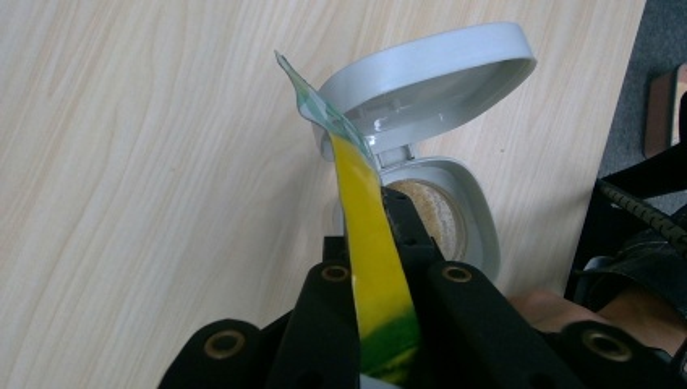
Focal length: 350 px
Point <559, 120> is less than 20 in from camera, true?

yes

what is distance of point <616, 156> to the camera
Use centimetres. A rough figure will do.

101 cm.

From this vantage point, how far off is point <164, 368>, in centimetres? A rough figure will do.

25 cm from the camera.

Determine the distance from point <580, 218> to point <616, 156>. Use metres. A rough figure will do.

Somewhere around 0.94 m.

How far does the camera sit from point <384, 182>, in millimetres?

178 mm or so.

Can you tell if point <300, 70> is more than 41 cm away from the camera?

no

